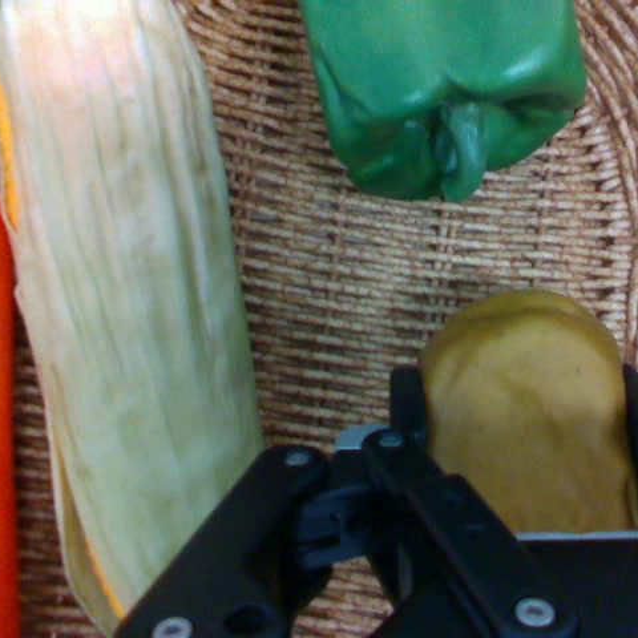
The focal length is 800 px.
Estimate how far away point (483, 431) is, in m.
0.169
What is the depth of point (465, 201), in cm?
23.3
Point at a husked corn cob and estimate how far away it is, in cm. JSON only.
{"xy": [117, 293], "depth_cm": 18.3}
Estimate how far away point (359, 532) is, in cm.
14.5
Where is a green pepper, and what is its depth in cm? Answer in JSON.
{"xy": [444, 80], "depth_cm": 17.4}
